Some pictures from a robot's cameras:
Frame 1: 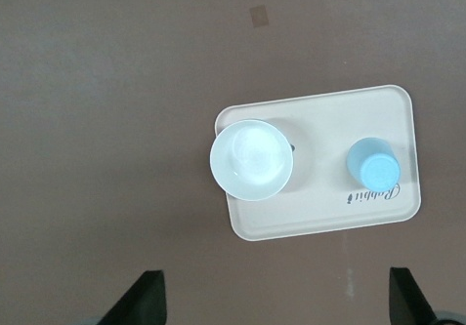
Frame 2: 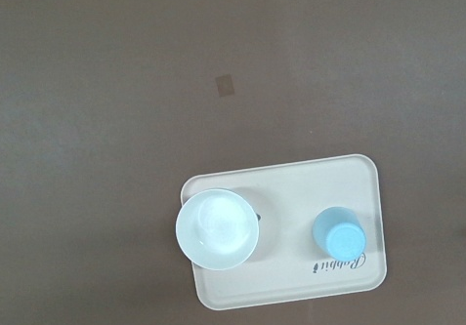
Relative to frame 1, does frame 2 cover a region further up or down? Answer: Up.
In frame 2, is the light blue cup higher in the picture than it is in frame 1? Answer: No.
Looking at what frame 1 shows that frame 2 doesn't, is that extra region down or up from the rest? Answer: Down.
